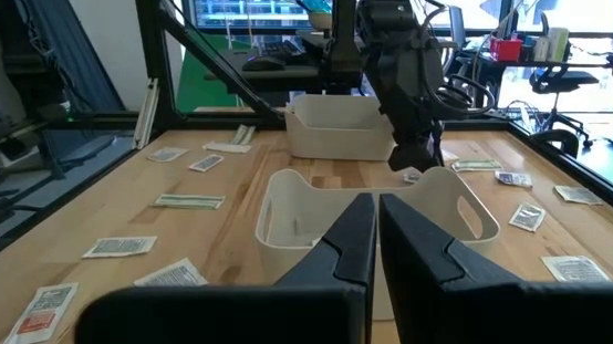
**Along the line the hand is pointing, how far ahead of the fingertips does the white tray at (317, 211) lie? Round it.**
Still 25 centimeters.

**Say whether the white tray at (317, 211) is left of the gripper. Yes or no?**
Yes

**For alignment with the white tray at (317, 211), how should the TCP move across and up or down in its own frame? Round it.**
Move 4 centimeters left and 15 centimeters down.

